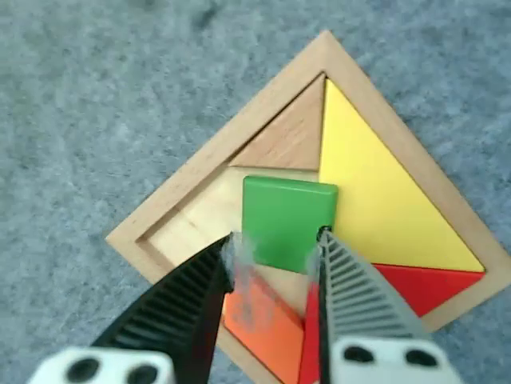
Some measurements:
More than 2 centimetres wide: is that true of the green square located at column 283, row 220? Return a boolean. true
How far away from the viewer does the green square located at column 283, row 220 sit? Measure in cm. 13.8 centimetres
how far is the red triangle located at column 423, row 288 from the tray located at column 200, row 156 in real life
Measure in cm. 10.3 centimetres
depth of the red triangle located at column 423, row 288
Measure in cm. 14.6 centimetres
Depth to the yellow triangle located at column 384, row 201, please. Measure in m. 0.136 metres
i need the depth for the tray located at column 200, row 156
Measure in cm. 13.8 centimetres
